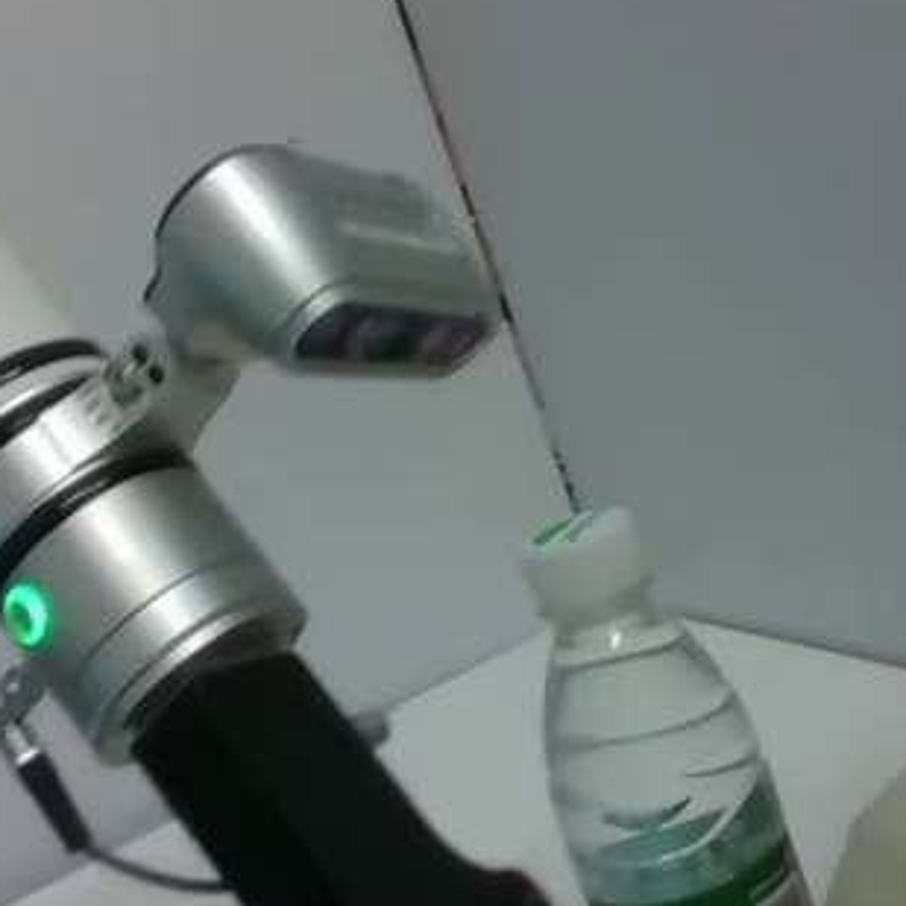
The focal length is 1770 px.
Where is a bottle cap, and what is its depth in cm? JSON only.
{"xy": [582, 561], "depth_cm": 45.8}
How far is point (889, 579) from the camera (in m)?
0.76
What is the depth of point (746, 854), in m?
0.47
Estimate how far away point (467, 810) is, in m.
0.79
